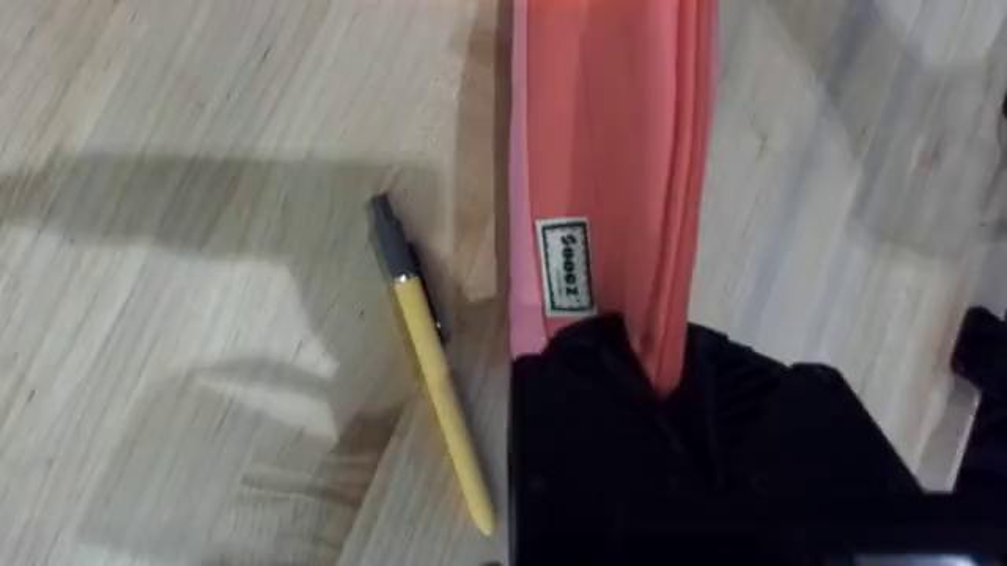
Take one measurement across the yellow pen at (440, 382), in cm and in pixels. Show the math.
True size ~ 14.6 cm
Opposite edges: (377, 195), (491, 530)
Size in the image = sqrt((491 - 377)**2 + (530 - 195)**2) = 354 px
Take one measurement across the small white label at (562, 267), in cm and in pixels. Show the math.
True size ~ 1.7 cm
Opposite edges: (541, 269), (588, 265)
Size in the image = sqrt((588 - 541)**2 + (269 - 265)**2) = 47 px
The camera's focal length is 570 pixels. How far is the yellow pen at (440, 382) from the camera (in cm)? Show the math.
Distance = focal length * true size / size in the image = 570 * 14.6 / 354 = 23.5 cm
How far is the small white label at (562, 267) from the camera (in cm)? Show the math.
Distance = focal length * true size / size in the image = 570 * 1.7 / 47 = 20.6 cm
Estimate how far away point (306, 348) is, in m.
0.216
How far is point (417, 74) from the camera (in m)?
0.229
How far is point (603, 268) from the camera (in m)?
0.187
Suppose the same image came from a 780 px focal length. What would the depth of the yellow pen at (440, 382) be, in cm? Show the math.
Distance = focal length * true size / size in the image = 780 * 14.6 / 354 = 32.2 cm
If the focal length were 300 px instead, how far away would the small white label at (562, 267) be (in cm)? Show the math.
Distance = focal length * true size / size in the image = 300 * 1.7 / 47 = 10.9 cm
